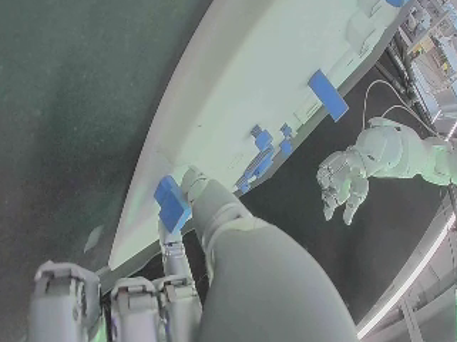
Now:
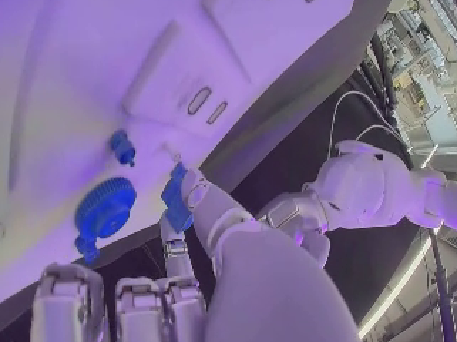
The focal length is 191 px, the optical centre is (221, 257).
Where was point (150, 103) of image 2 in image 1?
[298, 113]
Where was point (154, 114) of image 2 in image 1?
[296, 118]
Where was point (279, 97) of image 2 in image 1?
hidden
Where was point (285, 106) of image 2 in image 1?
hidden
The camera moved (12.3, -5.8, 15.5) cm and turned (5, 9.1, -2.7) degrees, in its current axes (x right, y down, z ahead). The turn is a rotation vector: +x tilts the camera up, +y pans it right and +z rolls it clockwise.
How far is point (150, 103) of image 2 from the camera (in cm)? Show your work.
Same point in image 1: (298, 113)
Lens distortion: too large to triangulate
Depth ≈ 10.2 cm
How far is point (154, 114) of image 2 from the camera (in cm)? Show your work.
Same point in image 1: (296, 118)
Lens distortion: too large to triangulate
Depth ≈ 11.3 cm
